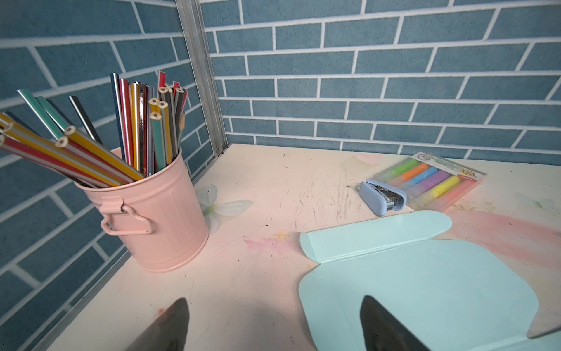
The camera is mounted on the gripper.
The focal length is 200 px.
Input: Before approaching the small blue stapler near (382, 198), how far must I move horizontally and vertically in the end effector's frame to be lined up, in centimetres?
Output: right: 15.3 cm; down: 4.1 cm
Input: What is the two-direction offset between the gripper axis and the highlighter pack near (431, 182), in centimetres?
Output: right: 25.3 cm; down: 3.8 cm
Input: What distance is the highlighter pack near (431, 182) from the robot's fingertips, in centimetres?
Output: 33.6 cm
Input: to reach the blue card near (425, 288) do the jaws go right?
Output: yes
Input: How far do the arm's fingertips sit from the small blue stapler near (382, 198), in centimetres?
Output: 23.6 cm
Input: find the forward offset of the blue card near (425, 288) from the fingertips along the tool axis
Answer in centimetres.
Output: 7.6 cm
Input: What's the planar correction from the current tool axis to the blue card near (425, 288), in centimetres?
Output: right: 16.0 cm; down: 8.7 cm
